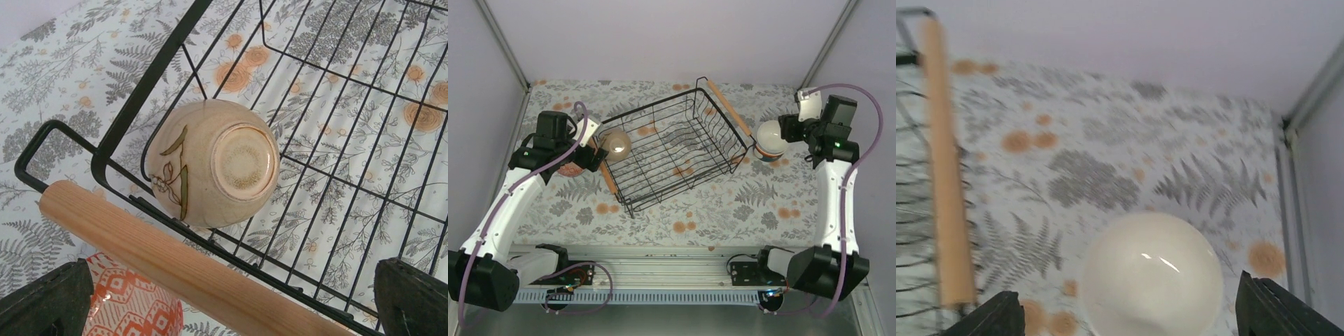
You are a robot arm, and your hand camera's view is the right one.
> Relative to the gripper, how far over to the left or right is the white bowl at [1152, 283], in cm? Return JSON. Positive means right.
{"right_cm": 2.3}
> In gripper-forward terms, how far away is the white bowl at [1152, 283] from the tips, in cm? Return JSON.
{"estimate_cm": 17.9}
